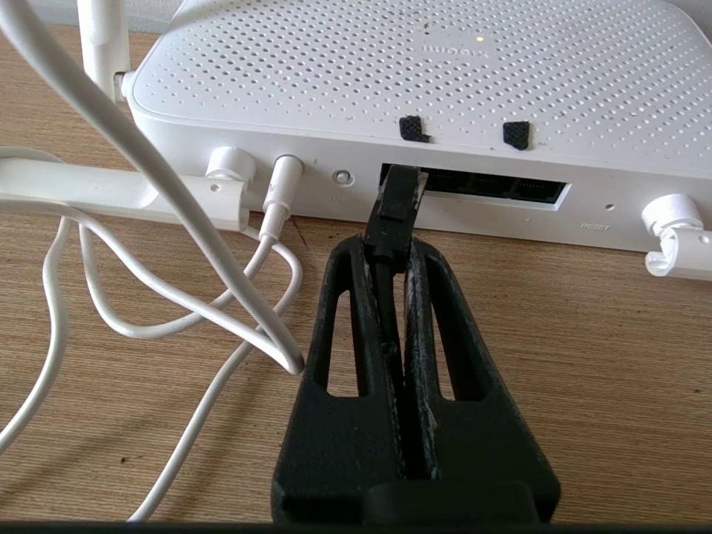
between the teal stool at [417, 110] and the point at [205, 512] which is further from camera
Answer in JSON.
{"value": null}
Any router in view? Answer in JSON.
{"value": true}
